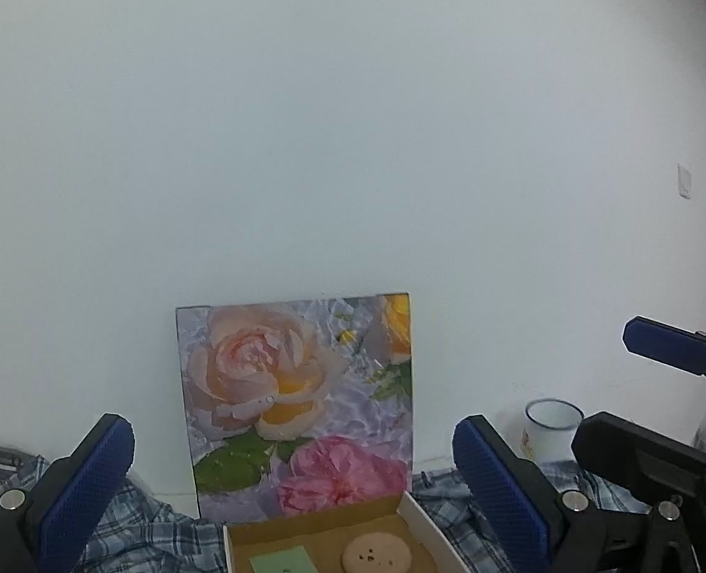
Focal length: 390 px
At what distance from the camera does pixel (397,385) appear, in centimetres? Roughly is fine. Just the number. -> 50
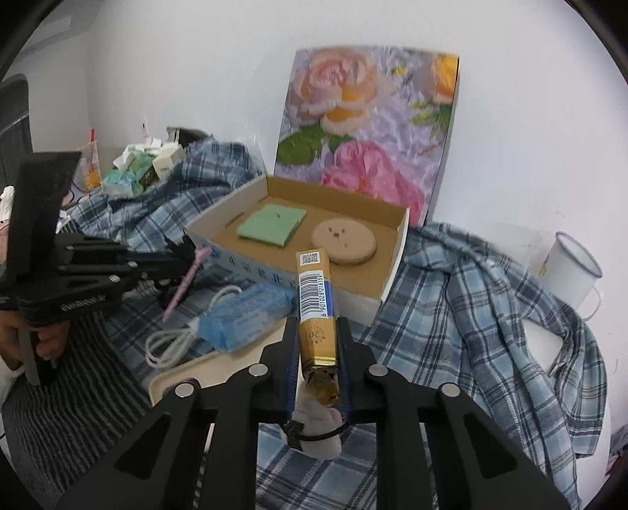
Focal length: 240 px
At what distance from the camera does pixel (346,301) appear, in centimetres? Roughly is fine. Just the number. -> 21
